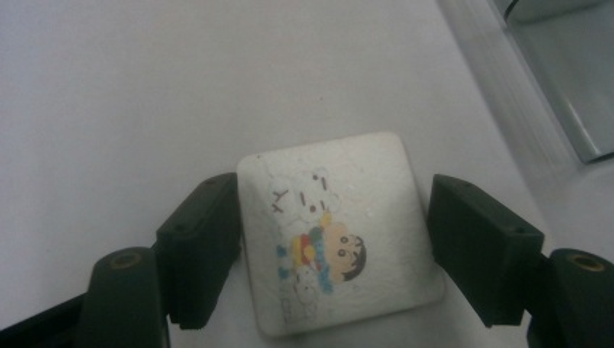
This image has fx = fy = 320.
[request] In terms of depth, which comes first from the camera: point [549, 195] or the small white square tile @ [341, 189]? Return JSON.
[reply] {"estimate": "small white square tile @ [341, 189]"}
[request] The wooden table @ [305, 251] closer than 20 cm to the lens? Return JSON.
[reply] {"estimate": null}
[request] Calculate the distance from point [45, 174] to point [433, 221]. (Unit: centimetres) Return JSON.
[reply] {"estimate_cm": 13.3}
